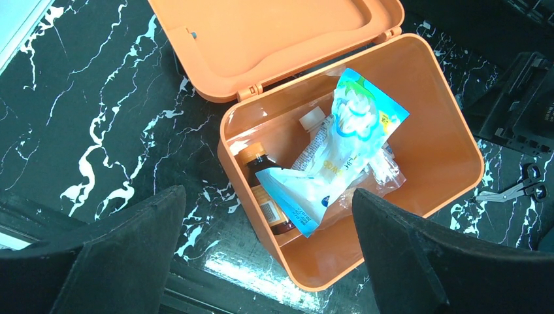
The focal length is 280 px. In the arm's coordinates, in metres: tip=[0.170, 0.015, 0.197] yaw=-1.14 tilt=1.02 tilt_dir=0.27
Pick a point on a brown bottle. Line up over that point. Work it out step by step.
Brown bottle: at (253, 155)
Going straight down, the gripper lands at: (247, 193)
Error right in the image ≈ 0.021 m
Error up in the image ≈ 0.041 m
Image right, in the arm's axes = (cos(yaw), sin(yaw)) = (cos(-1.14), sin(-1.14)) = (0.418, -0.909)
Image up, in the arm's axes = (-sin(yaw), cos(yaw)) = (0.909, 0.418)
Move = error right · image right + error up · image up = 0.021 · (0.418, -0.909) + 0.041 · (0.909, 0.418) = (0.046, -0.002) m
Target = tip + move = (0.170, 0.015) + (0.046, -0.002) = (0.216, 0.013) m
Distance to move = √(0.046² + (-0.002)²) = 0.046 m
Lined up to begin with (within 0.02 m)? 0.046 ≥ 0.02, so no
